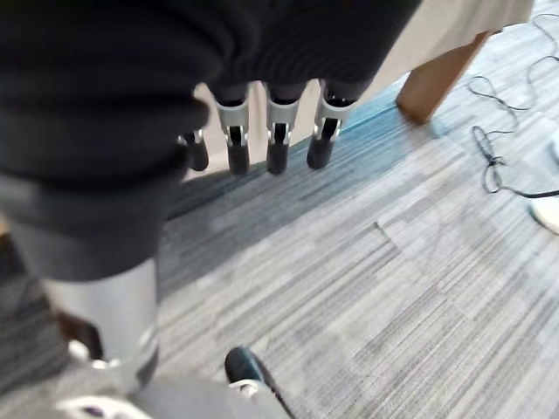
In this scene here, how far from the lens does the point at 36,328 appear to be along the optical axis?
20.20 inches

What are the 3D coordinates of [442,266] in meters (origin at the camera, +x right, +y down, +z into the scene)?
(0.401, 0.099, 0.653)

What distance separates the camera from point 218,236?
2.085ft

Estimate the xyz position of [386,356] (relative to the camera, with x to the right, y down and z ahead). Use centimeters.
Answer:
(22.0, 25.6, 53.4)

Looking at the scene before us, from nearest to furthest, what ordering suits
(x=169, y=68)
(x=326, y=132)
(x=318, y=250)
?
1. (x=169, y=68)
2. (x=326, y=132)
3. (x=318, y=250)

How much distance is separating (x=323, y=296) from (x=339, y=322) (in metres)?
0.06

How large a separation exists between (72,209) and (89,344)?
52 millimetres

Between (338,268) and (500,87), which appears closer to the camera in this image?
(338,268)

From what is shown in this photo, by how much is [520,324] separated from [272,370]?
543 millimetres

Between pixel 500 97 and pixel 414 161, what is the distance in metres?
0.52

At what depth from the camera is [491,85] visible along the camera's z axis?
3.371 ft

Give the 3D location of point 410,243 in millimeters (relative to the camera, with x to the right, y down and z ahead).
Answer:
(341, 46, 680)

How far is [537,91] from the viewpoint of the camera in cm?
103.0

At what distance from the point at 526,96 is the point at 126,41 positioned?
1.43 meters

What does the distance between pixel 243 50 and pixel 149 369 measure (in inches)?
4.46

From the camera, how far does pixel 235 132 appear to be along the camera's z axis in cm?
16.8

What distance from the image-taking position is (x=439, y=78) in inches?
32.82

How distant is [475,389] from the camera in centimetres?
51.5

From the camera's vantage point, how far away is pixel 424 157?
0.82 m

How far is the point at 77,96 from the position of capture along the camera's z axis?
1.89 inches

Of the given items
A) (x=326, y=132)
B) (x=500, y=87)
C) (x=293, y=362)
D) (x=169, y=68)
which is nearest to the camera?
(x=169, y=68)

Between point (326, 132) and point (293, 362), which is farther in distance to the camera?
point (293, 362)

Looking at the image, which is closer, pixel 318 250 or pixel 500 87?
pixel 318 250
